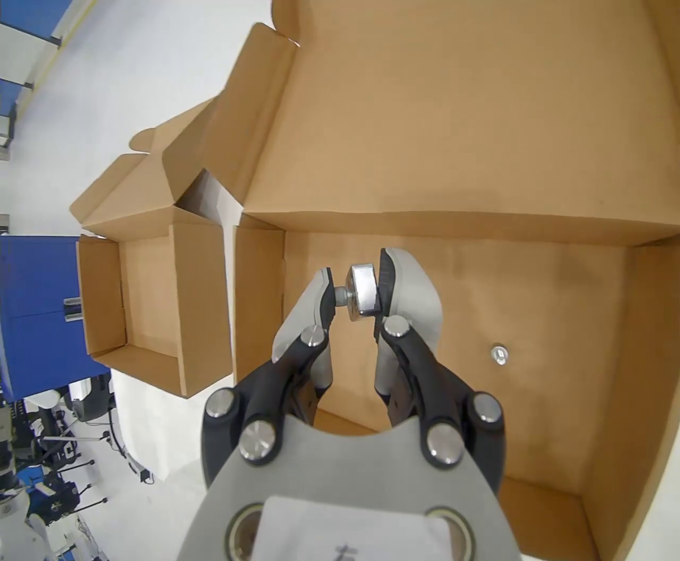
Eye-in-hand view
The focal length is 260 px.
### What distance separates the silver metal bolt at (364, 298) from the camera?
The depth of the silver metal bolt at (364, 298) is 4.6in.

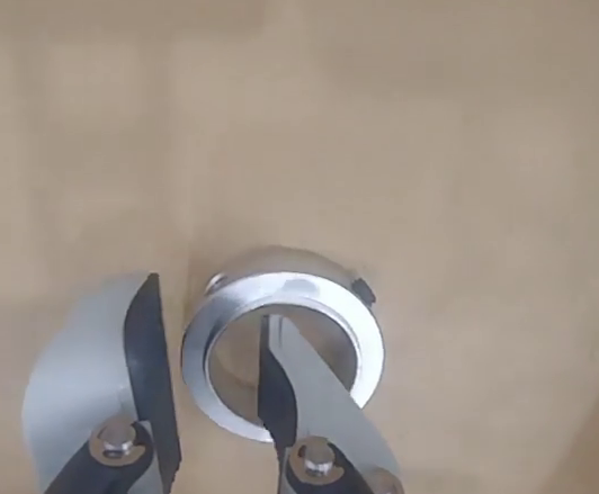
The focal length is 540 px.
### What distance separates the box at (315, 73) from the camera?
The depth of the box at (315, 73) is 4.8in.

